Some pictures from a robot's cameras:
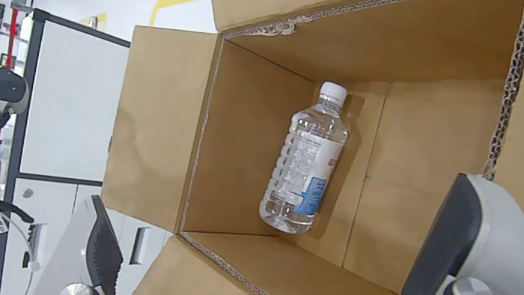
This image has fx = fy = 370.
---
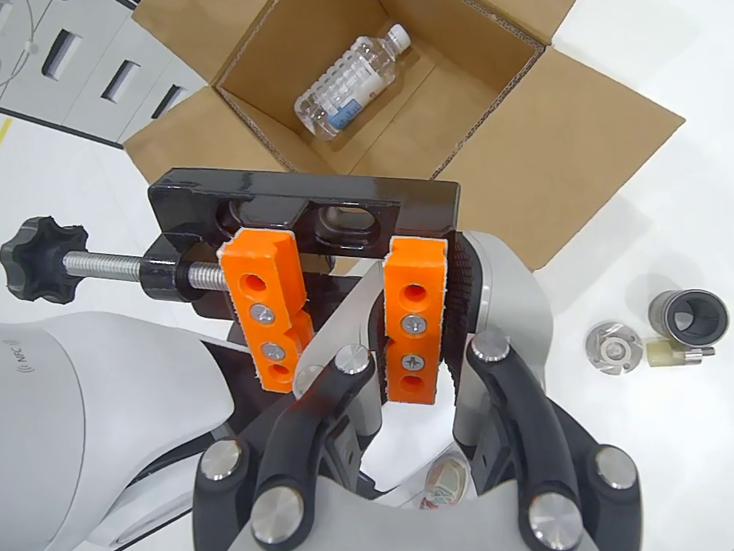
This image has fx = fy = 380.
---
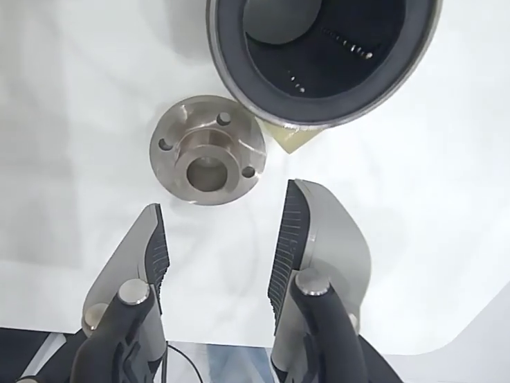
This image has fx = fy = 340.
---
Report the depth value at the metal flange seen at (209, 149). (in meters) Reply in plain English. The metal flange seen at (209, 149) appears at a camera distance of 0.15 m.
